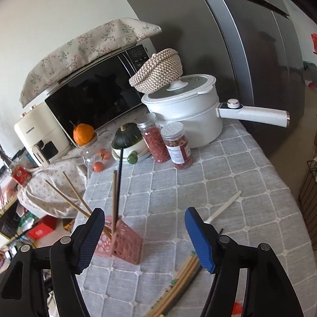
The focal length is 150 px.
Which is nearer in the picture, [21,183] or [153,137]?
[153,137]

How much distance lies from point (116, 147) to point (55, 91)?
13.13 inches

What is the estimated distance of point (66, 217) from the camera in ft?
2.14

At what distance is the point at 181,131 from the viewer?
1.120ft

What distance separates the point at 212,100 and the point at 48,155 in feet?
2.27

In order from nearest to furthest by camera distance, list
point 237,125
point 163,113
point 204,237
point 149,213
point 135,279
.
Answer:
1. point 204,237
2. point 135,279
3. point 149,213
4. point 163,113
5. point 237,125

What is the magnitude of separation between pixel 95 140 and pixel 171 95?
311 mm

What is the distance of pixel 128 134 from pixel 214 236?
1.433ft

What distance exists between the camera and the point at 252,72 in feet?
1.16

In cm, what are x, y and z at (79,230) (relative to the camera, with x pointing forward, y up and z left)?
(7.9, -4.6, 5.0)

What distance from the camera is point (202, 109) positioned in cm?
36.1

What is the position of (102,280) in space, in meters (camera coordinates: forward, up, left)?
(0.232, -0.266, 0.117)

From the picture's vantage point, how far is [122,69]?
49.7cm

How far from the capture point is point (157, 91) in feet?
1.41

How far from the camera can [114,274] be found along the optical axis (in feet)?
0.79

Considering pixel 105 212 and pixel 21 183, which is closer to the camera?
pixel 105 212

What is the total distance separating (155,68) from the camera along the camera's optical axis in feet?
1.12
